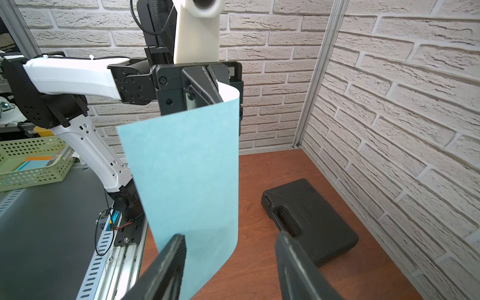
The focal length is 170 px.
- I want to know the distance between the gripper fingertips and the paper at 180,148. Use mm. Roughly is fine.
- About 58 millimeters
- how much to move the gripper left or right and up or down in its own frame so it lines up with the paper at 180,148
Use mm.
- 27 millimeters to the left and 50 millimeters up
